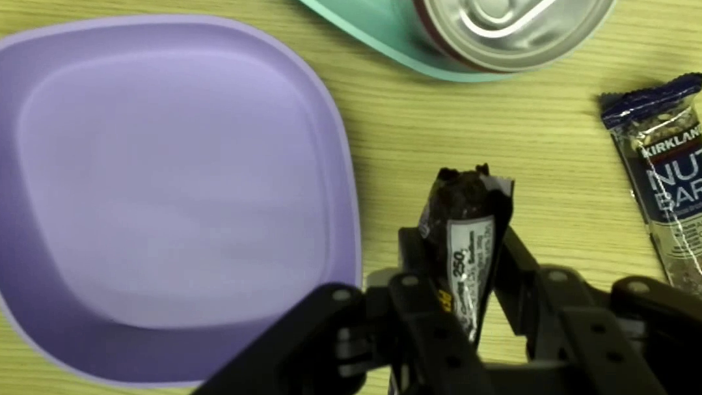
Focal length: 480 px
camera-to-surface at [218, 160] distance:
25 cm
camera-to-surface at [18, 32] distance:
23 cm
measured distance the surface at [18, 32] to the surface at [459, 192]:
22 cm
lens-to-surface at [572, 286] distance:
12 cm
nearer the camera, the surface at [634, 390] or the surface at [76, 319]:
the surface at [634, 390]
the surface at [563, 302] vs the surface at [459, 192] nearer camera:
the surface at [563, 302]
